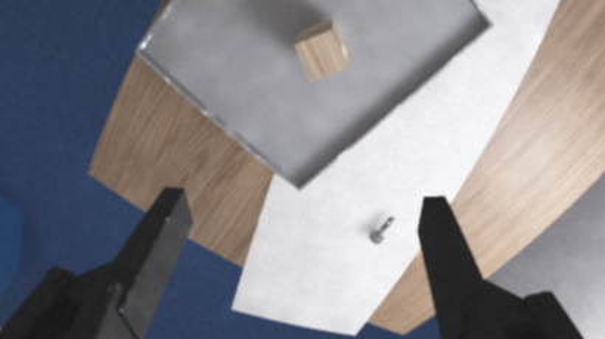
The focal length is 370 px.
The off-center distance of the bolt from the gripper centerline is 6 cm to the right.
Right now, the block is 21 cm from the gripper tips.
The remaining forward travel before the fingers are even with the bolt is 25 cm.
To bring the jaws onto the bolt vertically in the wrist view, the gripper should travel 25 cm down.
